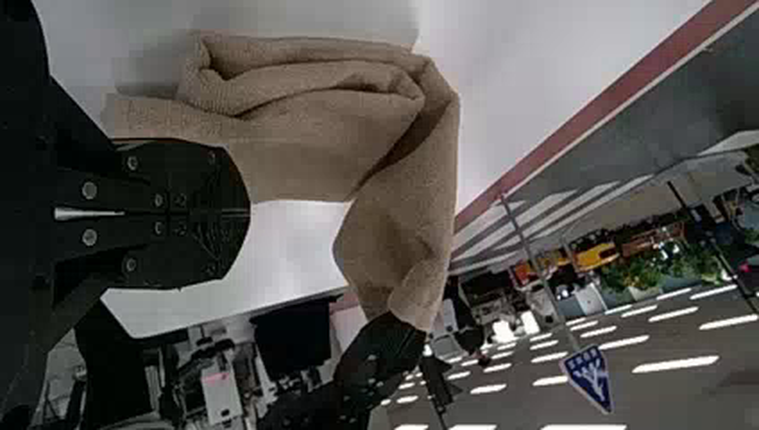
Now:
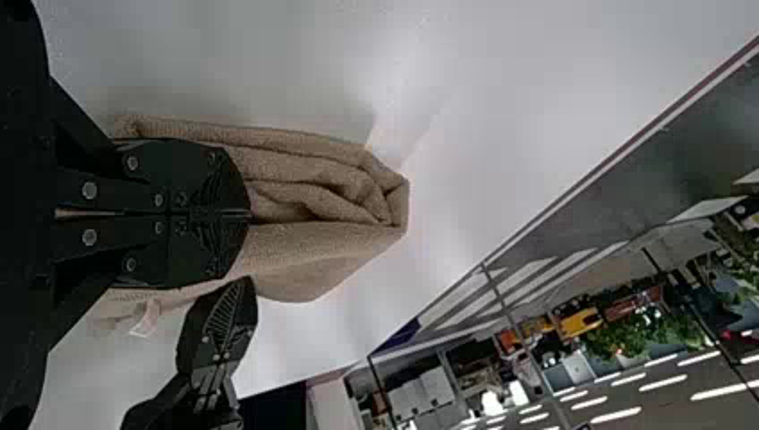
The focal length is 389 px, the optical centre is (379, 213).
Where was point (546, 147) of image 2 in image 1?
[584, 40]
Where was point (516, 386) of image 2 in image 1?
[528, 315]
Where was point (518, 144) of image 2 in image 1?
[557, 34]
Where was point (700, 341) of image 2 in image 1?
[717, 275]
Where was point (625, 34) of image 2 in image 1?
out of view
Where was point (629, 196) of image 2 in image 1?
[659, 126]
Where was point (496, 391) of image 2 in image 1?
[509, 320]
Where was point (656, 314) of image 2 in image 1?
[674, 249]
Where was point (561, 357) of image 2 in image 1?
[574, 290]
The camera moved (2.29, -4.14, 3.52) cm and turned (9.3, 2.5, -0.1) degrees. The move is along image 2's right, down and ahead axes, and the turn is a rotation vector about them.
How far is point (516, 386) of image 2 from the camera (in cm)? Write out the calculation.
In image 1: (528, 315)
Lens distortion: small
Corrected for the turn = (528, 315) rotated by (-9.3, -2.5, 0.1) degrees = (517, 384)
Shift in y = 384 − 386 = -2 px, too small to triangulate
Depth ≈ 804.8 cm
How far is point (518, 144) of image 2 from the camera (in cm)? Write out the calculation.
In image 1: (557, 34)
Lens distortion: small
Corrected for the turn = (557, 34) rotated by (-9.3, -2.5, 0.1) degrees = (528, 108)
Shift in y = 108 − 144 = -36 px
Pixels from centre = 108 − 213 = -105 px
Depth = (focal length × move down − pixels from centre × move ahead) / shift = (389 × (-4.14) − (-105) × 3.52) / (-36) = (-1610.46 − (-369.6)) / (-36) = -1240.86 / (-36) = 34.5 cm
